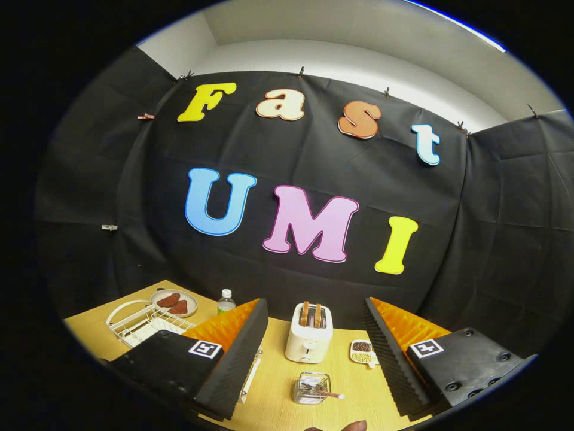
Input: Locate a plate and estimate the distance from the camera (mm).
Output: (182, 294), 705 millimeters
Input: Estimate the distance between the camera and the point at (351, 154). I need it in mm.
Output: 789 millimeters from the camera.
Input: Find the distance between the point at (262, 199) and the camera. I need it in mm.
Output: About 802 millimeters from the camera.
